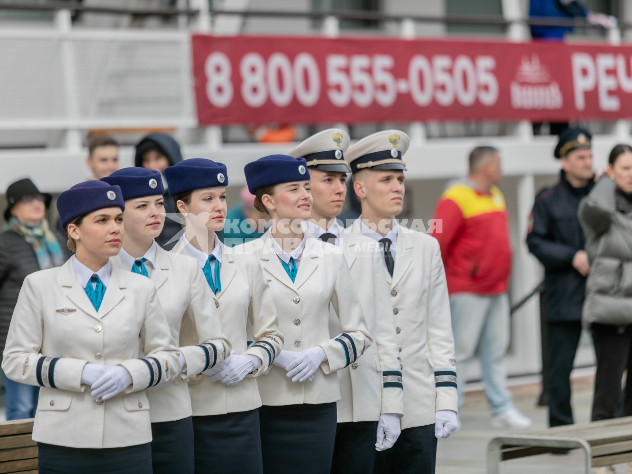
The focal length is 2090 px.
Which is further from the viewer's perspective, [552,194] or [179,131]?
[179,131]

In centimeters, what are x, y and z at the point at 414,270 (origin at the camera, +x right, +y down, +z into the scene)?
(45, 15, 962)

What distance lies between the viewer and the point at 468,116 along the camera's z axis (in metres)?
21.8

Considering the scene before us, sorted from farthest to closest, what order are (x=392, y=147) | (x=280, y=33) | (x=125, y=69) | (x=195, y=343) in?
(x=280, y=33) → (x=125, y=69) → (x=392, y=147) → (x=195, y=343)

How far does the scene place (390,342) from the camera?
9268 millimetres

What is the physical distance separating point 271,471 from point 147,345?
123 centimetres

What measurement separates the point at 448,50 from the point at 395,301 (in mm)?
12181

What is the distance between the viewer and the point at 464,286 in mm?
17307

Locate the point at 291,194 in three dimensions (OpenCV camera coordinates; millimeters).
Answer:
(-103, -179, 8851)

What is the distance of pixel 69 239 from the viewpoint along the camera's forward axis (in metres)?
7.84

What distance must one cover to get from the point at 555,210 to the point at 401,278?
5940 millimetres

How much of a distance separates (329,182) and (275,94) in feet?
32.4

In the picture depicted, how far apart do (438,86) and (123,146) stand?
133 inches

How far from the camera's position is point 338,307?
29.5 feet

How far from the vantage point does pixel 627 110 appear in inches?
944

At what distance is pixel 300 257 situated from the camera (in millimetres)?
8984

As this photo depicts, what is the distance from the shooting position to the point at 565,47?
22990 millimetres

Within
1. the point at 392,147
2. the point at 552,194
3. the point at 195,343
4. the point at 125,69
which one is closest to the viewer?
the point at 195,343

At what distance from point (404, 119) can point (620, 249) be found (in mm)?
7676

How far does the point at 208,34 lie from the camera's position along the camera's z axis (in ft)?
62.1

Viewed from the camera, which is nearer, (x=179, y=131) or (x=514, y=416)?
(x=514, y=416)

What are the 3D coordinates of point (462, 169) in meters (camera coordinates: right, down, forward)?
(1.50, -0.69, 21.40)

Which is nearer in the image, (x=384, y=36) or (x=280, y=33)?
(x=384, y=36)
